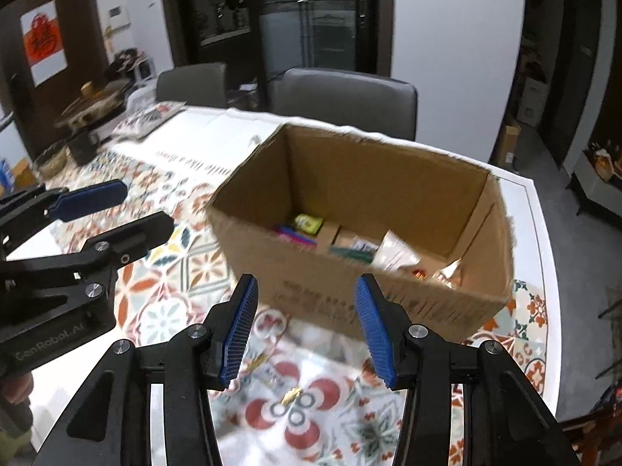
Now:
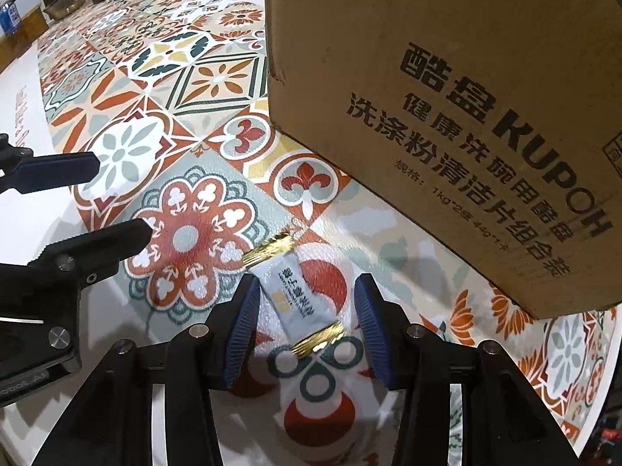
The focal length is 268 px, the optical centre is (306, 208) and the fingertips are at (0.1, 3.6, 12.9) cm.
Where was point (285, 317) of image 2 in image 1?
[272, 389]
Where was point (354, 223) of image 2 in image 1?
[299, 339]
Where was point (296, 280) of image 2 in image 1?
[272, 372]
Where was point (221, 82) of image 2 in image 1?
[209, 270]
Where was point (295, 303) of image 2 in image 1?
[274, 382]
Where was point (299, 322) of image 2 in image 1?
[279, 390]
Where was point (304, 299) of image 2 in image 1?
[278, 379]
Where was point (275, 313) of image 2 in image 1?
[268, 388]
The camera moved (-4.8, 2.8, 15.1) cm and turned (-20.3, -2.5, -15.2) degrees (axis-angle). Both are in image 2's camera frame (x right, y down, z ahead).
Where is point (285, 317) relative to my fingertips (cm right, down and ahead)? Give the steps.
Match in image 1: (272, 389)
Lens distortion: too large to triangulate
Depth: about 11.6 cm
Right of the camera: about -1.0 cm
Down from the camera: about 5.0 cm
Offset = (right, down, depth) - fingertips = (-1.0, 5.0, 11.6) - (0.1, 3.6, 12.9) = (-1.1, 1.4, -1.3) cm
Between the fingers? maybe
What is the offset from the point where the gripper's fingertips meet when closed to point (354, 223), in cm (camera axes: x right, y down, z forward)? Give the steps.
Match in image 1: (299, 339)
Lens distortion: too large to triangulate
Depth: about 14.6 cm
Right of the camera = (x - centre x) * depth / focal length = (354 - 306) * 14.6 / 268 = 2.6 cm
Down from the camera = (y - centre y) * depth / focal length = (223 - 208) * 14.6 / 268 = 0.8 cm
Offset = (right, down, depth) - fingertips = (2.6, 0.8, 14.6) - (0.1, 3.6, 12.9) = (2.5, -2.8, 1.7) cm
Between the fingers? no
